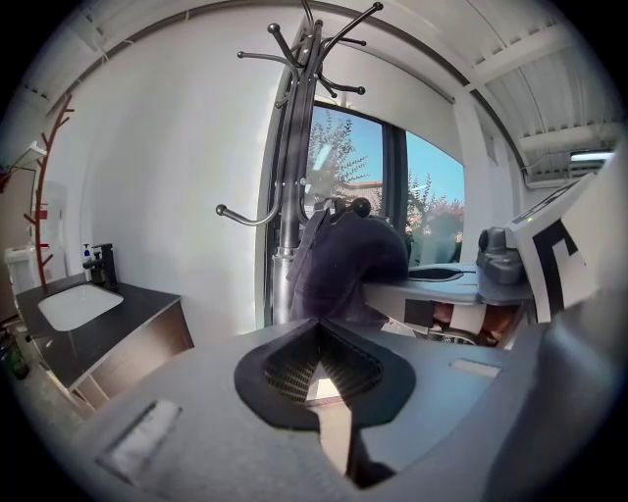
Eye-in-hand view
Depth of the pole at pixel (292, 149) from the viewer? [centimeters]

About 21.3 centimeters

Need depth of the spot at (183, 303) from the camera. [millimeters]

About 439 millimeters

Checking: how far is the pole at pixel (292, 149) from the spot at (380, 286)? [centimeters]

About 23.6 centimeters

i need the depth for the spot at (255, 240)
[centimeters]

About 47.8 centimeters

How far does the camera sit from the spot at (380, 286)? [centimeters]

About 11.0 centimeters

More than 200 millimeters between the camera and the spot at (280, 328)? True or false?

False

